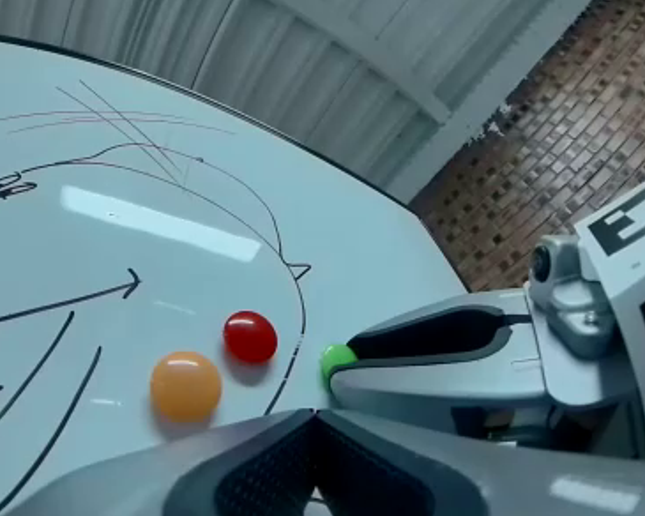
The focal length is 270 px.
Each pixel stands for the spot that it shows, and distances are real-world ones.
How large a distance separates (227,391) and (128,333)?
5.0 centimetres

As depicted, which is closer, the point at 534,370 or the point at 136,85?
the point at 534,370

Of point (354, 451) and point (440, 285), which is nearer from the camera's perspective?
point (354, 451)

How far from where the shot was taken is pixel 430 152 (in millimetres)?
1566

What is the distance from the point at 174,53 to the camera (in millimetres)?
1043

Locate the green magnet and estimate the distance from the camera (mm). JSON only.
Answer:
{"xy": [338, 356], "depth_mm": 147}

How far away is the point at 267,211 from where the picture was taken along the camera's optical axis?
0.751ft

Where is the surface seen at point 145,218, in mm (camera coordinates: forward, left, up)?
(141, 105, 25)

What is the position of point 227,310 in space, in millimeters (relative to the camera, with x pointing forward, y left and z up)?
(136, 51, -28)

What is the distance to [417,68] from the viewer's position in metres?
1.40

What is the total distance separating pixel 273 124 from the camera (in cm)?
148.1

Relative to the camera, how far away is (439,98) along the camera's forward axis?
4.986ft

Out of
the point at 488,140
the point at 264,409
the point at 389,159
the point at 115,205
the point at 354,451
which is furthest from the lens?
the point at 389,159

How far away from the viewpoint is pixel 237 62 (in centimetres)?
118.0

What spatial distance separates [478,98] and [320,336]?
1.79m

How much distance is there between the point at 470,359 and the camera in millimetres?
103

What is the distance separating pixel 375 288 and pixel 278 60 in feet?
4.82

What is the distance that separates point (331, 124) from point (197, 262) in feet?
5.39
